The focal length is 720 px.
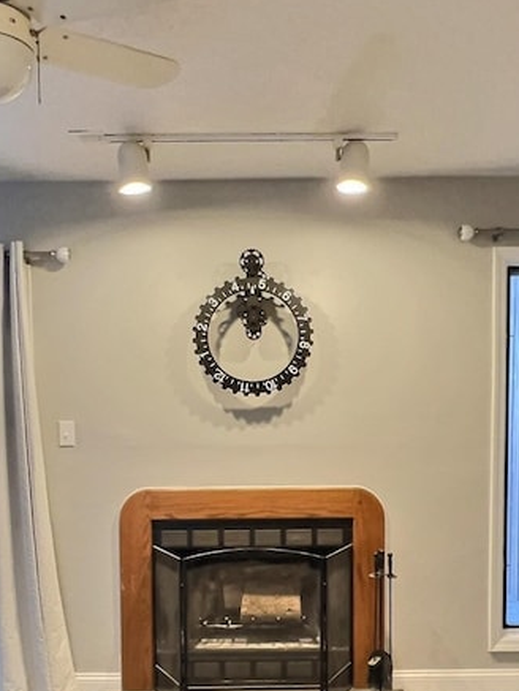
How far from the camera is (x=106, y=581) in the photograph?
3358mm

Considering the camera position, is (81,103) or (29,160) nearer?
(81,103)

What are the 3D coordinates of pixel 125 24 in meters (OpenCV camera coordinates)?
(-0.36, -0.84, 2.02)

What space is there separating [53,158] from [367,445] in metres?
1.90

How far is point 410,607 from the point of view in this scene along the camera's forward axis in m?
3.41

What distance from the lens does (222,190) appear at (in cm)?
349

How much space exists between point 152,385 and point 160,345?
0.19 metres

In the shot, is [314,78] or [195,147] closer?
[314,78]

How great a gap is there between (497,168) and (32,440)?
2.44 meters

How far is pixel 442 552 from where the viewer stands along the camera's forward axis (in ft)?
11.2

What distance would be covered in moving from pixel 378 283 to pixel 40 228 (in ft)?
5.31

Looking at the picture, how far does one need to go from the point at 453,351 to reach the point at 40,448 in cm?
199

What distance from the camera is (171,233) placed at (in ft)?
11.4

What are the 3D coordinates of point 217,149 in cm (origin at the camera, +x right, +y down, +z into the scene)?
(-17, -78, 305)

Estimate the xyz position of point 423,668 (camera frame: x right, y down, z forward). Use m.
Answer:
(0.80, 1.57, 3.39)

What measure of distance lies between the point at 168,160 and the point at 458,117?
1184mm

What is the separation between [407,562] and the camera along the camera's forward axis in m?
3.41

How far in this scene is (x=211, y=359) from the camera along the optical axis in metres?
3.40

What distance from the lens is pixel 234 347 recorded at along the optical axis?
343 centimetres

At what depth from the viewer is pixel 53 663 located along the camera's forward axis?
3191mm

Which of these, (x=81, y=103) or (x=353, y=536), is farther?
(x=353, y=536)
